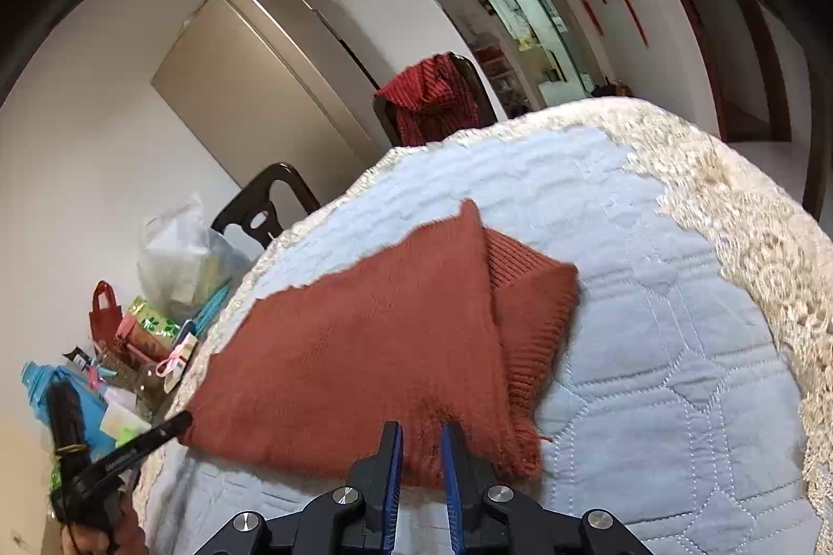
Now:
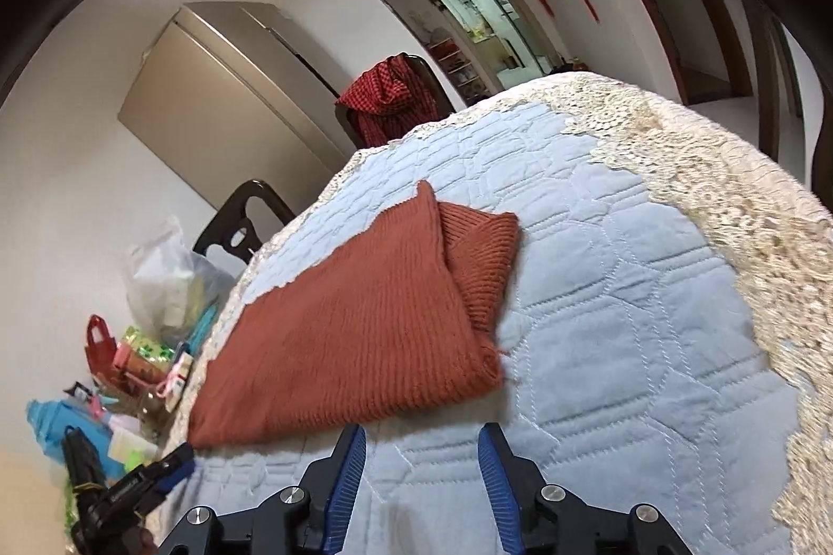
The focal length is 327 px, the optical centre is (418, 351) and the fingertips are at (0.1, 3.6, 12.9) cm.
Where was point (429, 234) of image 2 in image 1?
[472, 268]
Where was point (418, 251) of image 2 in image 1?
[458, 286]
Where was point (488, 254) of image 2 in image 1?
[542, 311]
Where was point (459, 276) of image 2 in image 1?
[504, 332]
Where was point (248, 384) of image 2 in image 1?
[251, 394]
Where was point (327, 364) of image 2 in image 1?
[344, 401]
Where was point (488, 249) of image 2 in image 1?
[542, 305]
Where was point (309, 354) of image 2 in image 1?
[323, 379]
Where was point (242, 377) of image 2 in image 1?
[246, 383]
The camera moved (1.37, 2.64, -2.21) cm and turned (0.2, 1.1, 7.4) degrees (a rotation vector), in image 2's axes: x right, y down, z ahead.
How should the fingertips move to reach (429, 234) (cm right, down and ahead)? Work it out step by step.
In image 1: (472, 268)
Lens distortion: too large to triangulate
Depth by eye ~ 20.6 cm
Right of the camera ~ 0.7 cm
Down from the camera ~ -7.7 cm
Offset = (right, down, depth) - fingertips = (0.7, -7.7, 20.6) - (0.1, 3.6, 12.9) = (0.6, -11.3, 7.7) cm
Between the fingers? no
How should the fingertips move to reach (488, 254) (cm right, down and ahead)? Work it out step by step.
In image 1: (542, 311)
Lens distortion: small
Corrected for the turn = (542, 311) rotated by (-0.2, -1.1, -7.4) degrees = (529, 297)
Disparity in y = 297 - 254 = 43 px
Pixels from centre = 297 - 351 = -54 px
Depth = (focal length * move down - pixels from centre * move ahead) / disparity = (327 * 2.64 - (-54) * (-2.21)) / 43 = (863.28 - 119.34) / 43 = 743.94 / 43 = 17.3 cm
Right of the camera ~ 3.9 cm
Down from the camera ~ -5.4 cm
Offset = (right, down, depth) - fingertips = (3.9, -5.4, 17.3) - (0.1, 3.6, 12.9) = (3.8, -9.0, 4.4) cm
Between the fingers? no
